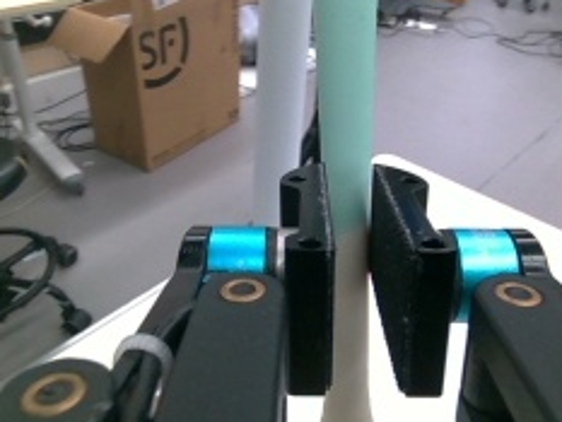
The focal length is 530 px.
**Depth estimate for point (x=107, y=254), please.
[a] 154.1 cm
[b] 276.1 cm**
a

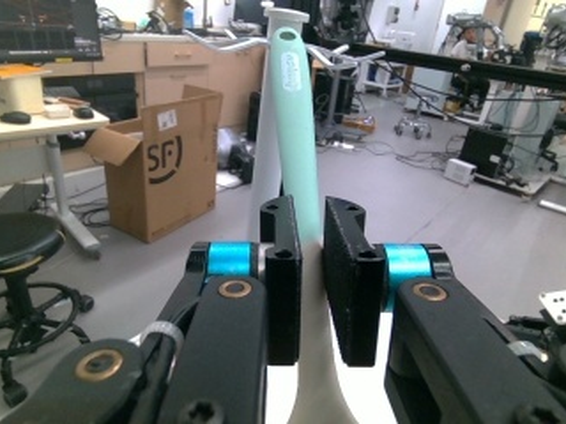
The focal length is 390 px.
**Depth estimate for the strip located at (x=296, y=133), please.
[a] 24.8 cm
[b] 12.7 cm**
b

